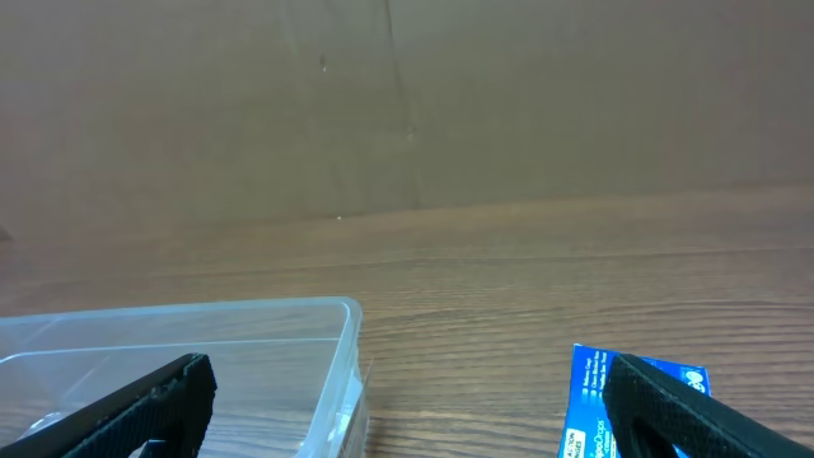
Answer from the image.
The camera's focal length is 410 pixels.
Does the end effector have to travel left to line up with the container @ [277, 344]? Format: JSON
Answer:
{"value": true}
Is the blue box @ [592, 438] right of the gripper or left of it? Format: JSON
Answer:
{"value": "right"}
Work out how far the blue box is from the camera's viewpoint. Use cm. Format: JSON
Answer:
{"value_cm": 23.7}
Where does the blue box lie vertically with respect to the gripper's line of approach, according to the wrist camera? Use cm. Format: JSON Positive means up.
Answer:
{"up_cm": -13.9}
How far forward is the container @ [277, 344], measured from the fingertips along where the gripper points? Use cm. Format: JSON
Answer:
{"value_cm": 16.9}
